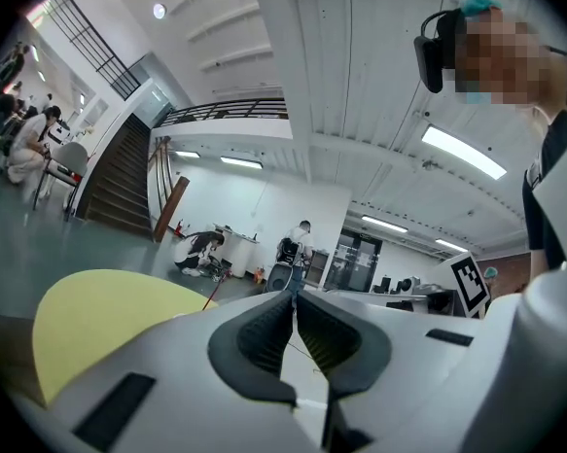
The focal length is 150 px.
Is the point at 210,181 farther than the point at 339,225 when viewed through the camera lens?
Yes

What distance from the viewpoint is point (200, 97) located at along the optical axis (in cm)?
458.4

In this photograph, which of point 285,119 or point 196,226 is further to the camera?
point 196,226

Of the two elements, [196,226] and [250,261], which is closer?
[250,261]

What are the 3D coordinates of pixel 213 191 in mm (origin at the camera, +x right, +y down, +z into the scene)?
(-1831, -912, 3577)

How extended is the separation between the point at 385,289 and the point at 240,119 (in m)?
6.048

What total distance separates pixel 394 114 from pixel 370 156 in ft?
2.098

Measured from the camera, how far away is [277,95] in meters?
4.177

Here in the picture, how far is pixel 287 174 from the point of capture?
320.6 cm

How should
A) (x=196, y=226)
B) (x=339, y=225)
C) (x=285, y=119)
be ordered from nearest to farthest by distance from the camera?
(x=285, y=119) → (x=339, y=225) → (x=196, y=226)

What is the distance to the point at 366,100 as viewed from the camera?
44.39 inches

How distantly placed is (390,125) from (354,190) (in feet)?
5.626

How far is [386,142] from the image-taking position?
1501 mm

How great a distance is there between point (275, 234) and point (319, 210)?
99.4cm

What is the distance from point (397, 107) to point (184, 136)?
13.634ft

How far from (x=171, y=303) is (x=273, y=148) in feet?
9.392

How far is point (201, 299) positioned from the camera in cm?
54.1

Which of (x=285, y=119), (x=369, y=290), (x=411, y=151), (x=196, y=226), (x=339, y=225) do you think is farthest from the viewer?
(x=369, y=290)

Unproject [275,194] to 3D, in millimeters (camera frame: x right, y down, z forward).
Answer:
(-173, -687, 3133)

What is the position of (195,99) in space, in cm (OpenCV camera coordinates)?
(-379.6, -531.2, 447.1)

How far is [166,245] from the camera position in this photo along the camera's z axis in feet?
7.390

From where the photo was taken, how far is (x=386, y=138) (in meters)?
1.448

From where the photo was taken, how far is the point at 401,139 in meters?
1.349
